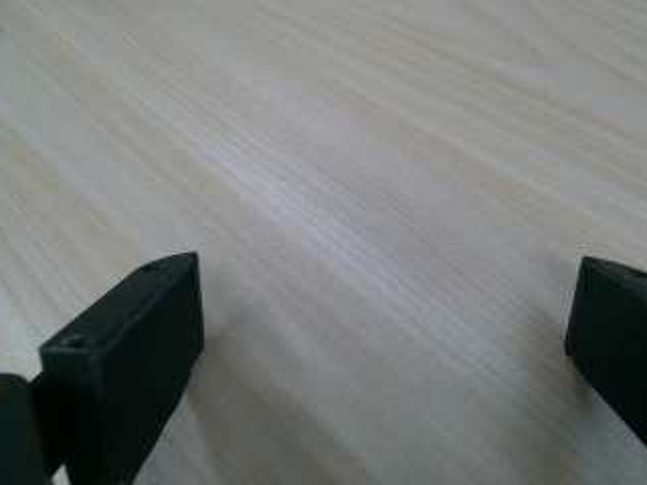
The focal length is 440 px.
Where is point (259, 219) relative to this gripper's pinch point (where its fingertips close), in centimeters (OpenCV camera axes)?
(-3.0, -1.3, 0.7)

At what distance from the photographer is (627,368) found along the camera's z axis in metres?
0.070

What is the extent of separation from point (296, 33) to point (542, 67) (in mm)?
85

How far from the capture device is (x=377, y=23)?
0.508ft

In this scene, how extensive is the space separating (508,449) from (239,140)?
106 millimetres

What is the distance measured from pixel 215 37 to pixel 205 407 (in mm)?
122

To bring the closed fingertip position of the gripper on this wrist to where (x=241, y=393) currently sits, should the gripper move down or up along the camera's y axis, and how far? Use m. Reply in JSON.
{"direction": "down", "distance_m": 0.027}

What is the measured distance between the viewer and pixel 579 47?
0.146 meters

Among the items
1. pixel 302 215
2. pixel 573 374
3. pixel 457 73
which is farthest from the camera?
pixel 457 73

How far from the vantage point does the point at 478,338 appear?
102 millimetres

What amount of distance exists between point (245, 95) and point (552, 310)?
10.8 cm

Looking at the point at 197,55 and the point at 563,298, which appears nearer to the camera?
the point at 563,298

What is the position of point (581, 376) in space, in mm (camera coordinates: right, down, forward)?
(59, 31, 97)

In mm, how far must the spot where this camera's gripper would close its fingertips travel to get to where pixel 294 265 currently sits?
21

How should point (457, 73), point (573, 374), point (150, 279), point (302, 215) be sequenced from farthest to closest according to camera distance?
point (457, 73), point (302, 215), point (573, 374), point (150, 279)

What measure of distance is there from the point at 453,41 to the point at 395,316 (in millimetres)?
102

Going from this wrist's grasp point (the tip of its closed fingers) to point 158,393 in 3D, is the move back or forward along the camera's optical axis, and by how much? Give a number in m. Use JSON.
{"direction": "back", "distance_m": 0.042}

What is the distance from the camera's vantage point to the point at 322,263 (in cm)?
11.2

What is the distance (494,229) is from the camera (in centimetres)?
11.5

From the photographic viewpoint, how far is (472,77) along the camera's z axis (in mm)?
141

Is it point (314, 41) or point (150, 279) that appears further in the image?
point (314, 41)

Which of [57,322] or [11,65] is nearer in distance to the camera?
[57,322]

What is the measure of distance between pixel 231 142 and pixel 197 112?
0.017 meters

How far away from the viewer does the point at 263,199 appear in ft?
0.399

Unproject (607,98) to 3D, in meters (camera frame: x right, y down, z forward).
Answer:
(0.090, -0.046, 0.135)

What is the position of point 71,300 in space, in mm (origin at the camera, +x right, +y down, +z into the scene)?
(-62, 14, 110)

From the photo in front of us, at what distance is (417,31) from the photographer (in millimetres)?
152
